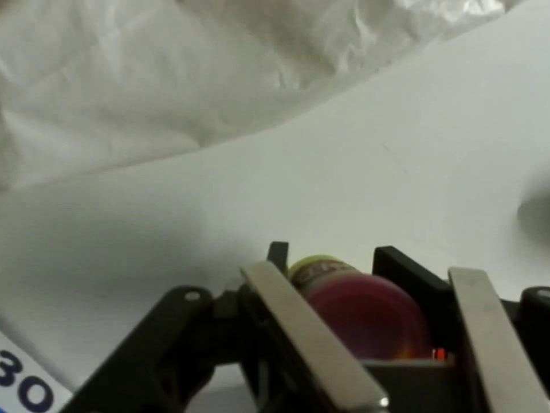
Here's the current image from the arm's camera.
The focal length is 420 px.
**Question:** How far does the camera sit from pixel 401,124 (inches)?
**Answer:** 7.7 inches

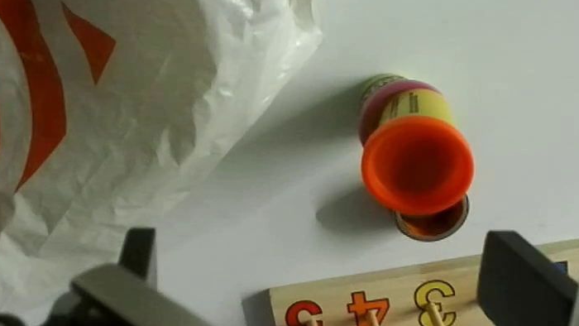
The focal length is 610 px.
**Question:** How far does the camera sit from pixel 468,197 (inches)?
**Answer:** 16.5 inches

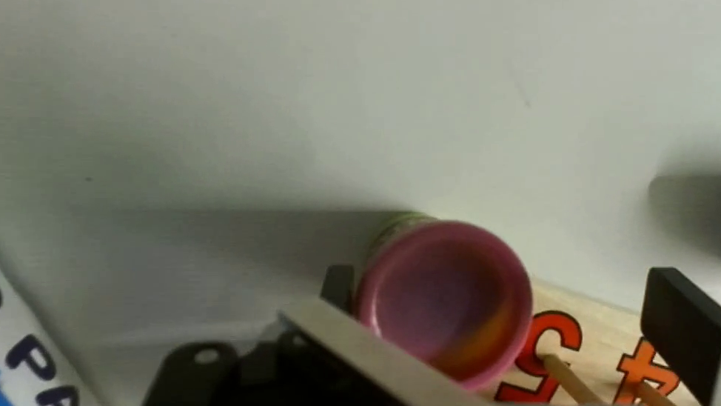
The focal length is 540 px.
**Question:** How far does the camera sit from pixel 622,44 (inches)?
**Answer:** 7.5 inches

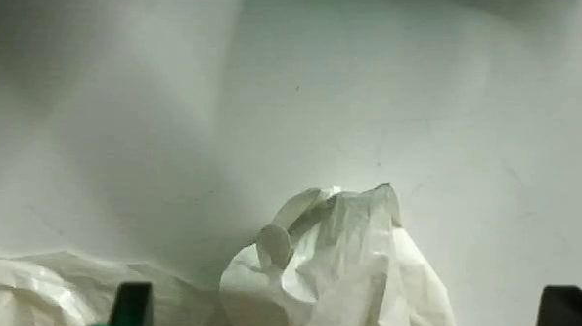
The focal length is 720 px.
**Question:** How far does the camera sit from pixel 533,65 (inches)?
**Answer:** 16.7 inches

